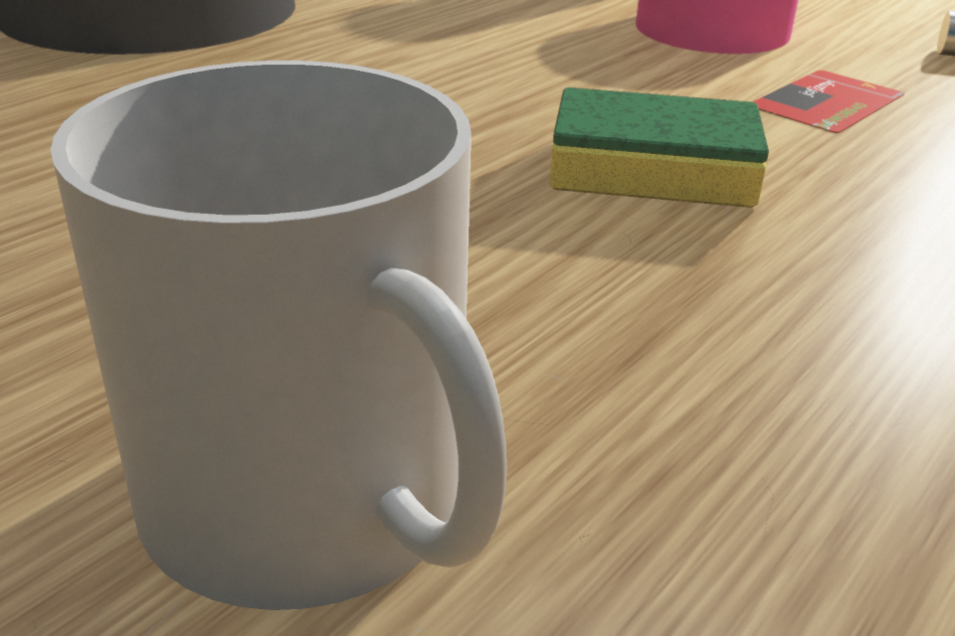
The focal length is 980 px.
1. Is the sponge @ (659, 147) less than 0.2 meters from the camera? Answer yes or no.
No
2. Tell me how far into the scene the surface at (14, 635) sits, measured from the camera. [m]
0.233 meters
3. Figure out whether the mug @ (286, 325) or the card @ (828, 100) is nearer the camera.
The mug
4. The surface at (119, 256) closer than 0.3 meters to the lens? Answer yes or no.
Yes
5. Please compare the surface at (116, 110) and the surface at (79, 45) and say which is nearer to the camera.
The surface at (116, 110)
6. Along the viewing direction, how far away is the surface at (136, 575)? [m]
0.250 meters
